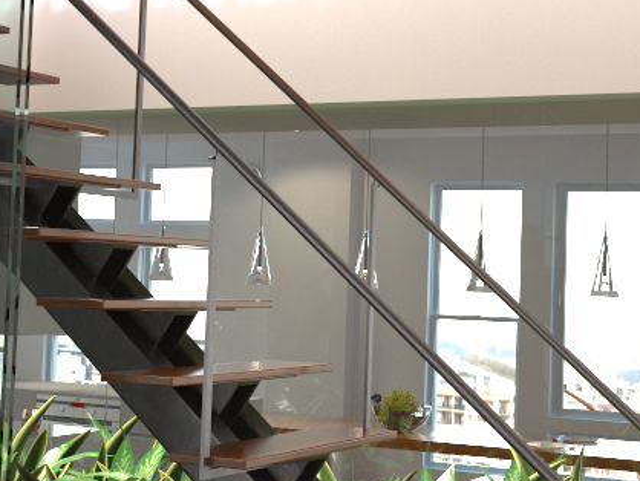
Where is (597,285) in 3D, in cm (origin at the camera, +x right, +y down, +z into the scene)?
(100, 16, 488)

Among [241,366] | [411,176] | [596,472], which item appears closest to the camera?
[241,366]

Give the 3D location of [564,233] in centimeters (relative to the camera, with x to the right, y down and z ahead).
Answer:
(89, -3, 494)

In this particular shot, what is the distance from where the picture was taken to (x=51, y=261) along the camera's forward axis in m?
3.56

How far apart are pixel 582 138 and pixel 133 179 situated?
181 cm

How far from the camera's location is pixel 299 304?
5463mm

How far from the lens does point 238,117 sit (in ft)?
18.5

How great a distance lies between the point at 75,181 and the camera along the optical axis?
371cm

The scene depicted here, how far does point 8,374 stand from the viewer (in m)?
3.01

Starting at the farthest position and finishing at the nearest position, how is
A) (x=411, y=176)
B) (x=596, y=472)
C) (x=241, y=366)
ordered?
(x=411, y=176) > (x=596, y=472) > (x=241, y=366)

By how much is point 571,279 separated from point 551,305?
0.40 ft

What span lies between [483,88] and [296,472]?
2124 millimetres

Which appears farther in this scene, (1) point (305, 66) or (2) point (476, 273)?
(1) point (305, 66)

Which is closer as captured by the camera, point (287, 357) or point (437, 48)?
point (437, 48)

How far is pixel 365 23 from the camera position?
521 cm

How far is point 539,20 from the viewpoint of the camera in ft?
16.0

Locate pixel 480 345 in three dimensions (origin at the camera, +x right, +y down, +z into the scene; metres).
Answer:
(0.60, 0.39, 5.09)

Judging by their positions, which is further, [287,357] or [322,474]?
[287,357]

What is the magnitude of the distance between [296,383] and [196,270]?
0.66 metres

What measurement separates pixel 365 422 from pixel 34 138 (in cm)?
300

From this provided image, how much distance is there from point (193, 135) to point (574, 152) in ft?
5.50

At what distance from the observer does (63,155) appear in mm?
6067

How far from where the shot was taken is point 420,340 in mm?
2755
